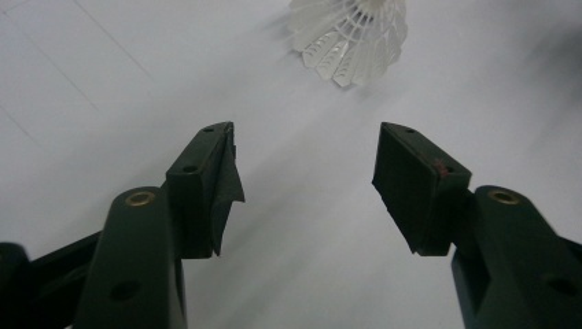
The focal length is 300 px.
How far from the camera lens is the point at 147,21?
0.546 ft

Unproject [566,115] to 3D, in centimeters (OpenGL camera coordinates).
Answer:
(19.9, 3.6, -21.5)

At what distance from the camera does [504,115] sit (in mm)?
204

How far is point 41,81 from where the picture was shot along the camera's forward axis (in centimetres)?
14.6

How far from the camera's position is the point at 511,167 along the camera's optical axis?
194 millimetres

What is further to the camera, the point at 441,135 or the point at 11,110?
the point at 441,135

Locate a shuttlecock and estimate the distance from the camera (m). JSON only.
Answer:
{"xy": [350, 37], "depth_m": 0.193}

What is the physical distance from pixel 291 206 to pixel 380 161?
0.204 feet

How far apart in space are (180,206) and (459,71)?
20.8cm

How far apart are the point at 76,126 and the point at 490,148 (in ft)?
0.791

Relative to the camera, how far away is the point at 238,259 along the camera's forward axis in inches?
5.67

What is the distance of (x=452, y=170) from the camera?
79mm

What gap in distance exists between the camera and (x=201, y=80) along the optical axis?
0.538ft

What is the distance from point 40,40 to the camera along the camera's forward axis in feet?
0.496

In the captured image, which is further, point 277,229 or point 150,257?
point 277,229

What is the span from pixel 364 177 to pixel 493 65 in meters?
0.138

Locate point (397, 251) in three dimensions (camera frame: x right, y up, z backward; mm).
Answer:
(58, -47, -162)

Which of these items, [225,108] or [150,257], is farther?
[225,108]
